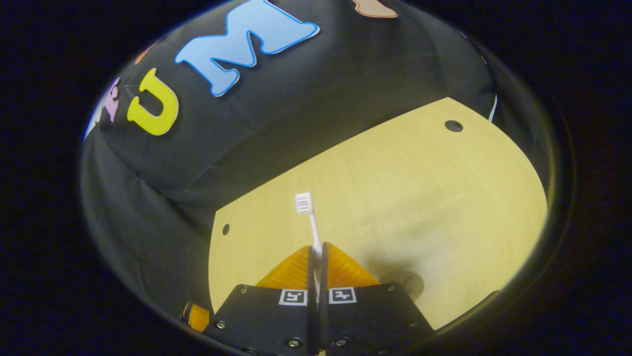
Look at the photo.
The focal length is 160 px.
pixel (281, 168) range from camera (millimetres) = 602
farther from viewpoint pixel (338, 220) vs pixel (209, 122) = pixel (209, 122)
pixel (257, 248) distance from lens (millimetres) = 451
pixel (238, 94) camera range (millimetres) = 347
